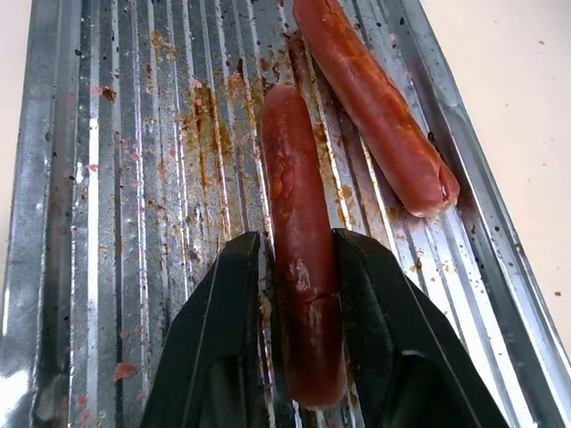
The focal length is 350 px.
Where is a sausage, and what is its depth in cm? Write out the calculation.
Pixel: (426, 187)
Edges: (351, 117), (396, 88)
Size in the image = sqrt((396 - 351)^2 + (117 - 88)^2) = 54 px
Physical size ≈ 1.7 cm
Depth = focal length * physical size / size in the image = 350 * 1.7 / 54 = 11.0 cm
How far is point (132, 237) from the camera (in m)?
0.108
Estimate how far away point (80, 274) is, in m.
0.102
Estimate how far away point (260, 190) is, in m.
0.118
